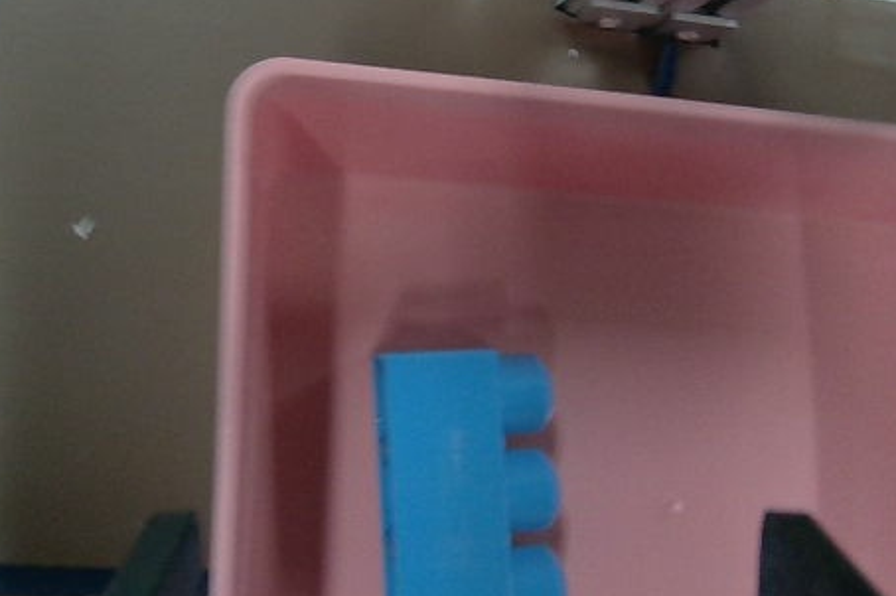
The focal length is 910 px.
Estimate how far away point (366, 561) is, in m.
0.315
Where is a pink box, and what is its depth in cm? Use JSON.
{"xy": [780, 310], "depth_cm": 35.5}
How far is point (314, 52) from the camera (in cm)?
33.4
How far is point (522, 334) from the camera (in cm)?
33.4
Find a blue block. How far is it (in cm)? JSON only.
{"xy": [460, 494], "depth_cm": 28.9}
